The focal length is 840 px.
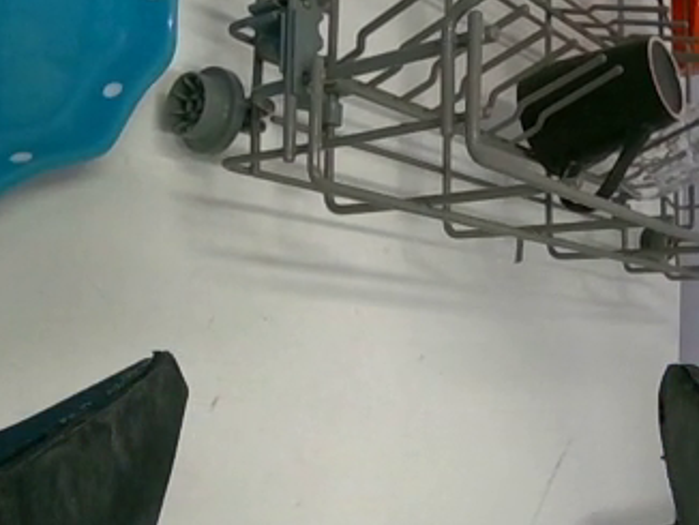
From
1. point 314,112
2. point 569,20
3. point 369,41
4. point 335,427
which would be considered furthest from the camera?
point 569,20

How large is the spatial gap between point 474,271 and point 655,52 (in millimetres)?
172

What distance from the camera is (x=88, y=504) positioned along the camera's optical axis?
0.382 ft

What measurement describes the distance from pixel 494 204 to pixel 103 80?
11.37 inches

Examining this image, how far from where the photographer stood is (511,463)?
0.56 m

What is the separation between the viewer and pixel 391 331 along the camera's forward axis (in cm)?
47.0

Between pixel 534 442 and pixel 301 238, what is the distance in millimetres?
260

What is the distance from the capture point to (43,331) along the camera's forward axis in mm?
327

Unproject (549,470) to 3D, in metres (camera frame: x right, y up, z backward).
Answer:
(0.145, -0.151, -0.594)

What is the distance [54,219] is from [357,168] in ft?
0.56

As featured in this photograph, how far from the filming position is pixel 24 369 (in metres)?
0.32

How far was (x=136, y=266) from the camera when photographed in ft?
1.17

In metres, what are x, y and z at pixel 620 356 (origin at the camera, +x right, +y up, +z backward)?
(0.228, -0.079, -0.683)

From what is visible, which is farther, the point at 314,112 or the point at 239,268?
the point at 239,268

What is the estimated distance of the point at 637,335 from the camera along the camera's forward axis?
2.327 ft

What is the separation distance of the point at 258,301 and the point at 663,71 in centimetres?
25.5

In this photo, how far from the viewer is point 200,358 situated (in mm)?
378

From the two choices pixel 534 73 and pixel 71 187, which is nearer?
pixel 71 187

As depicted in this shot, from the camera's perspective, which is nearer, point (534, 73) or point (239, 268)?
point (239, 268)

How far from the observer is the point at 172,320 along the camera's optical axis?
1.204 feet

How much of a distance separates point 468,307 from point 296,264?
14.7 centimetres

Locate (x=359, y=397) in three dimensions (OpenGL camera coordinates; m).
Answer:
(0.006, -0.072, -0.449)

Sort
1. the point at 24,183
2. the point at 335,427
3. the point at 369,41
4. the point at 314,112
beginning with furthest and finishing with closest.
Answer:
the point at 369,41, the point at 335,427, the point at 24,183, the point at 314,112
